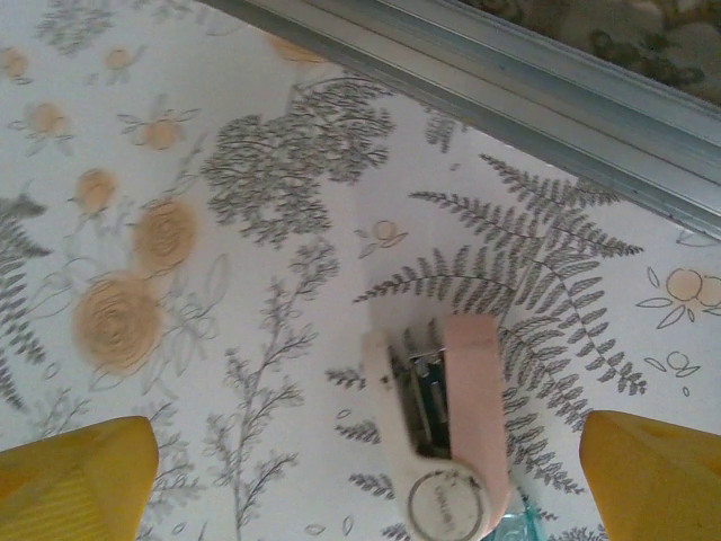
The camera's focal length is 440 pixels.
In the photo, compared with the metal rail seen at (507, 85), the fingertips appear lower.
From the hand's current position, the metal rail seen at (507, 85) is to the right.
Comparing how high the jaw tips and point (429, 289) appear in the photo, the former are lower.
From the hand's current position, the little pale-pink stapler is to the right.
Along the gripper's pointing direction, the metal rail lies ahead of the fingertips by 9.9 centimetres.
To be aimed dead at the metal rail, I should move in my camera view up.
